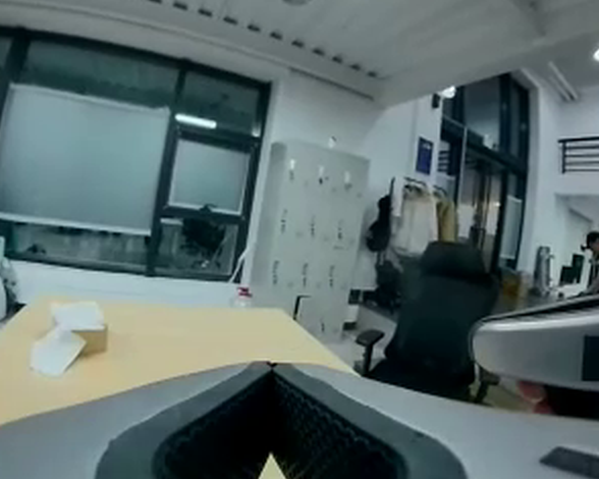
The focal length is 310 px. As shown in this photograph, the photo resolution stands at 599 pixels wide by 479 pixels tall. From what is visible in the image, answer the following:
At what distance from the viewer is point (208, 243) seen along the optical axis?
3006 mm

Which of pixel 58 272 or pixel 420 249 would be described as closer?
pixel 58 272

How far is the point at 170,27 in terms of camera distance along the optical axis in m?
2.125

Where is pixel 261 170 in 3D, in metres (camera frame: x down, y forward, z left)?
(-0.685, 2.959, 0.368)

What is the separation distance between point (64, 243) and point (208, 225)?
4.619 feet

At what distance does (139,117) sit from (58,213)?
1.165 m

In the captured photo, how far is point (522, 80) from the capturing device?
17.258 ft

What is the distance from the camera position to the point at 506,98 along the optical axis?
518.7 cm

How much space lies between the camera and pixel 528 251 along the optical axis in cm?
568.5

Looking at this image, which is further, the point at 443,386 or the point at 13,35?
the point at 13,35

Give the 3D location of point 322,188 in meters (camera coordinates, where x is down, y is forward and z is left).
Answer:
(-0.436, 2.612, -0.204)

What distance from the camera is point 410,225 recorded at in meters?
3.496

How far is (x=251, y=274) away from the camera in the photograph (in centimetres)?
275.7

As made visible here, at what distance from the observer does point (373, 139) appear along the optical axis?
334.2cm

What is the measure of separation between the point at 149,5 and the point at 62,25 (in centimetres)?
82.9

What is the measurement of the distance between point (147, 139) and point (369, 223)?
2.450 metres

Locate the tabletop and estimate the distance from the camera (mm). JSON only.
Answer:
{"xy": [21, 400], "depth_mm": 405}

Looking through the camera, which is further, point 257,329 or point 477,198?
point 477,198
